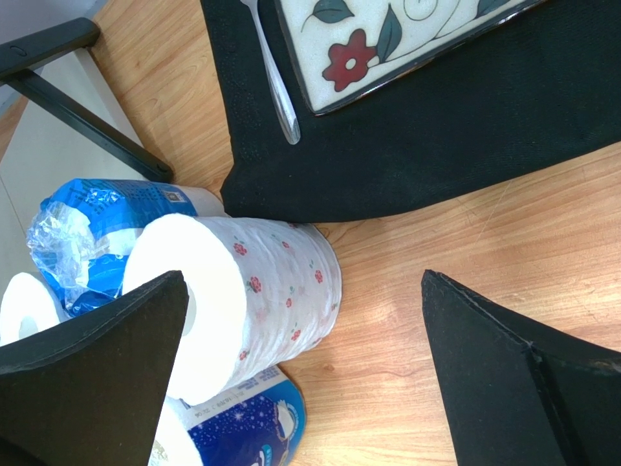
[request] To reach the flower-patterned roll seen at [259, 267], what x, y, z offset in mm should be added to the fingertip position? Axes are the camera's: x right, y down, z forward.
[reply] (-25, 4, 90)
